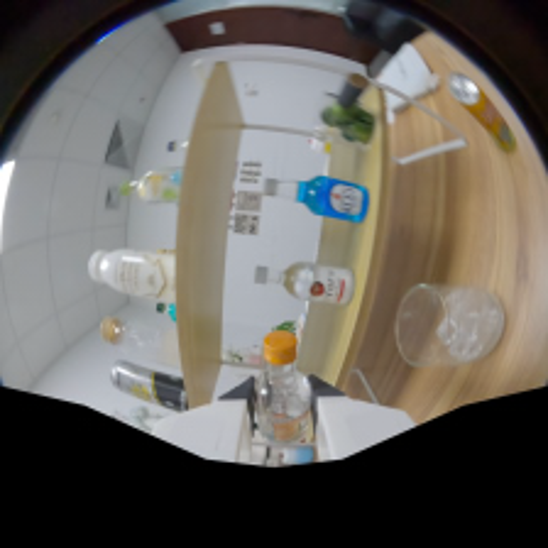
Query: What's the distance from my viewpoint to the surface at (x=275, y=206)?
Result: 75.2 inches
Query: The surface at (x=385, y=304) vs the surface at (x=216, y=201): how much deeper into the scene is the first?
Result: 5.7 inches
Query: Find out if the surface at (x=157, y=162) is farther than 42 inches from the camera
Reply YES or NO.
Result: YES
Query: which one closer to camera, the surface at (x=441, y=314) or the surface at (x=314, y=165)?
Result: The surface at (x=441, y=314)
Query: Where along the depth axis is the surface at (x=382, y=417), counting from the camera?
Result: 2.5 inches
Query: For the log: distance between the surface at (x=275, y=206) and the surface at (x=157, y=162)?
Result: 53.5 inches
